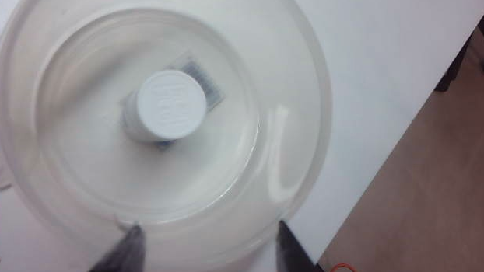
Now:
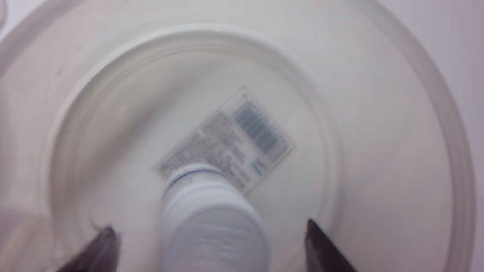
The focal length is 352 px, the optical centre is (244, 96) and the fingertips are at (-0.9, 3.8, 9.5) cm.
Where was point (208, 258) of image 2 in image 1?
[168, 106]
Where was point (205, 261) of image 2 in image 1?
[166, 109]
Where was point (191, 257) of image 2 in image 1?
[156, 109]
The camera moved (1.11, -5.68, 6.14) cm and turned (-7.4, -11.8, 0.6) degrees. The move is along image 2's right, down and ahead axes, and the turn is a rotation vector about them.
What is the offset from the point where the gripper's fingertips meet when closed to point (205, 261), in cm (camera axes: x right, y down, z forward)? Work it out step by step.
Match in image 1: (166, 109)
Lens distortion: small
Corrected for the turn = (166, 109) rotated by (7.4, 11.8, -0.6) degrees = (240, 64)
Parallax in y = 64 − 261 = -197 px
Pixels from centre = 64 − 96 = -32 px
Depth = (focal length × move down − pixels from centre × move ahead) / parallax = (352 × (-5.68) − (-32) × 6.14) / (-197) = (-1999.36 − (-196.48)) / (-197) = -1802.88 / (-197) = 9.2 cm
Right of the camera = (x − centre x) × depth / focal length = (205 − 244) × 9.2 / 352 = -1.0 cm
Down from the camera = (y − centre y) × depth / focal length = (261 − 96) × 9.2 / 352 = 4.3 cm
Offset = (right, down, depth) − fingertips = (-1.0, 4.3, 9.2) − (-0.9, 3.8, 9.5) = (-0.1, 0.5, -0.3) cm
Between the fingers? yes
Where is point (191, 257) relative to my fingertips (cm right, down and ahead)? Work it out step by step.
Match in image 1: (156, 109)
Lens distortion: small
Corrected for the turn = (156, 109) rotated by (7.4, 11.8, -0.6) degrees = (230, 64)
Parallax in y = 64 − 257 = -193 px
Pixels from centre = 64 − 96 = -32 px
Depth = (focal length × move down − pixels from centre × move ahead) / parallax = (352 × (-5.68) − (-32) × 6.14) / (-193) = (-1999.36 − (-196.48)) / (-193) = -1802.88 / (-193) = 9.3 cm
Right of the camera = (x − centre x) × depth / focal length = (191 − 244) × 9.3 / 352 = -1.4 cm
Down from the camera = (y − centre y) × depth / focal length = (257 − 96) × 9.3 / 352 = 4.3 cm
Offset = (right, down, depth) − fingertips = (-1.4, 4.3, 9.3) − (-0.9, 3.8, 9.5) = (-0.5, 0.5, -0.2) cm
Between the fingers? yes
